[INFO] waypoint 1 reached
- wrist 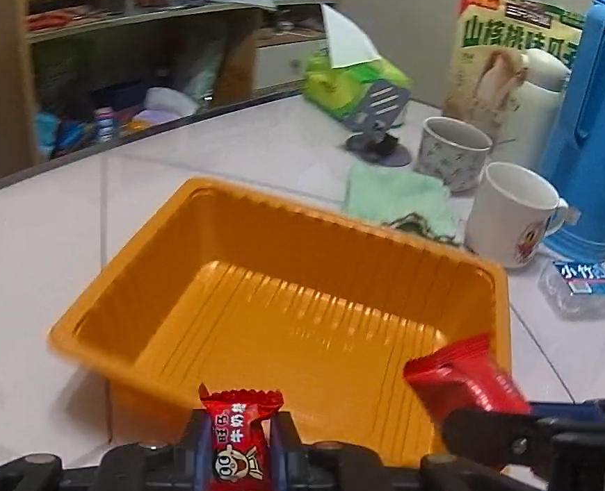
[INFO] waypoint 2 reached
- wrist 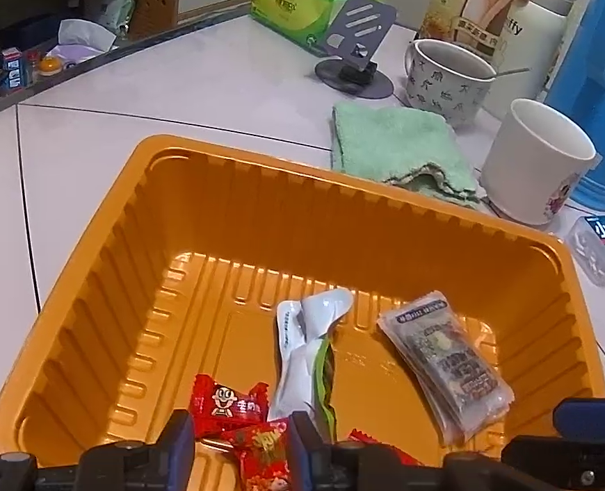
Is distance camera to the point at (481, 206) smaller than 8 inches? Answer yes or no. no
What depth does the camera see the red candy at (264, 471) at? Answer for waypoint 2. Maybe 8.4 inches.
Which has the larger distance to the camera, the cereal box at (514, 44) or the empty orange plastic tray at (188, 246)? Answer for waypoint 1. That's the cereal box.
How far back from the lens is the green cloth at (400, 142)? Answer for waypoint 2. Somewhere near 16.8 inches.
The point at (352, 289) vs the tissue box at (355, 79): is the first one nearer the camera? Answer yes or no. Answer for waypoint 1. yes
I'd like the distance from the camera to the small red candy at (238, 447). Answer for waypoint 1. 5.2 inches, roughly.
